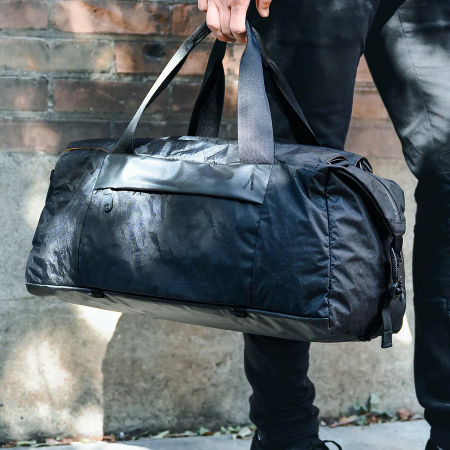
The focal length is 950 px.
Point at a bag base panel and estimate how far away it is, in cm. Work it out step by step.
Position in the image: (200, 313)
Endpoints: (28, 288), (358, 338)
Apparent size = √((358 − 28)² + (338 − 288)²) = 334 px
True size ≈ 47.6 cm
Distance = focal length × true size / apparent size = 950 × 47.6 / 334 = 135.4 cm
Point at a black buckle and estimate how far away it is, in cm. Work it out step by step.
Position in the image: (395, 275)
Endpoints: (392, 245), (398, 299)
Apparent size = √((398 − 392)² + (299 − 245)²) = 54 px
True size ≈ 7.6 cm
Distance = focal length × true size / apparent size = 950 × 7.6 / 54 = 133.7 cm
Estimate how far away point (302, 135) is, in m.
1.447
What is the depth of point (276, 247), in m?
1.297
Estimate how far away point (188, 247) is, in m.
1.332
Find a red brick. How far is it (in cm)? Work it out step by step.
Position in the image: (103, 96)
Endpoints: (53, 94), (166, 99)
Apparent size = √((166 − 53)² + (99 − 94)²) = 113 px
True size ≈ 20.4 cm
Distance = focal length × true size / apparent size = 950 × 20.4 / 113 = 171.5 cm
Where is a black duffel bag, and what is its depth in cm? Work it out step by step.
Position in the image: (227, 221)
Endpoints: (47, 197), (401, 245)
Apparent size = √((401 − 47)² + (245 − 197)²) = 357 px
True size ≈ 50.3 cm
Distance = focal length × true size / apparent size = 950 × 50.3 / 357 = 133.9 cm
